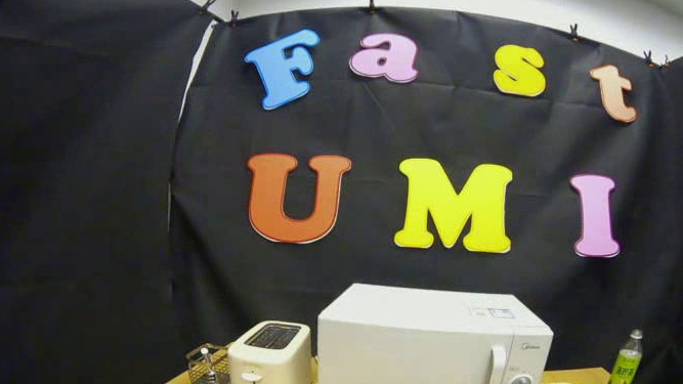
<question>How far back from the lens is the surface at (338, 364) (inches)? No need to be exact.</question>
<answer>about 18in</answer>
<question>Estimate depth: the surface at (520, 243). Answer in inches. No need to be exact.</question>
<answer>about 32in</answer>
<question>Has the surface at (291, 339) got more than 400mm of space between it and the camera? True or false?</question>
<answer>true</answer>
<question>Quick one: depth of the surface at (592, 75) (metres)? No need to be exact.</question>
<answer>about 0.86m</answer>
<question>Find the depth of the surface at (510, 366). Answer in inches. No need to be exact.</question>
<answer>about 16in</answer>
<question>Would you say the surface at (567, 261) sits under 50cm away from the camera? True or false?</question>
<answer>false</answer>
